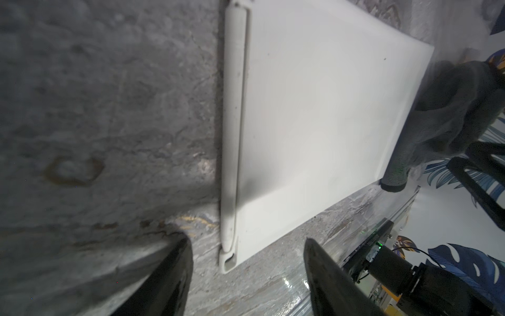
The long rounded ridge @ (232, 123) — how much sideways and how much up or down to line up?
A: left: 0.3 in, up: 2.4 in
B: left: 0.3 in, down: 2.4 in
A

Please estimate how far the long rounded ridge @ (232, 123) lies ahead of the gripper tips along its pointing axis.
A: 1.3 in
B: 0.7 in
B

